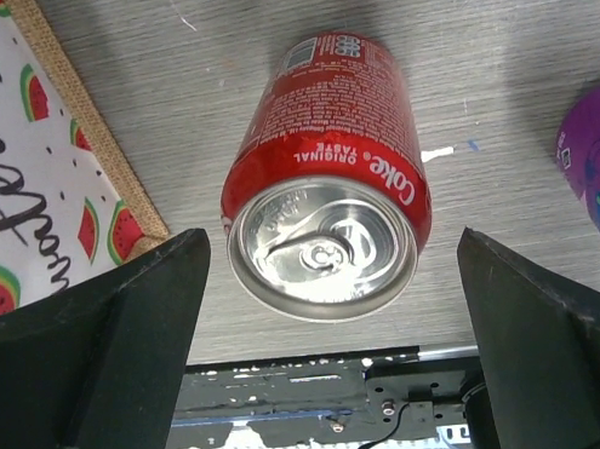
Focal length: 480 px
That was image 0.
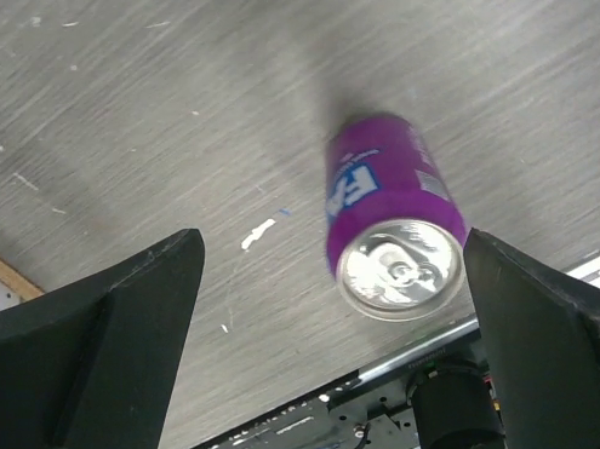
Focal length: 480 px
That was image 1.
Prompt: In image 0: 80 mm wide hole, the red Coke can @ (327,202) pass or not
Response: yes

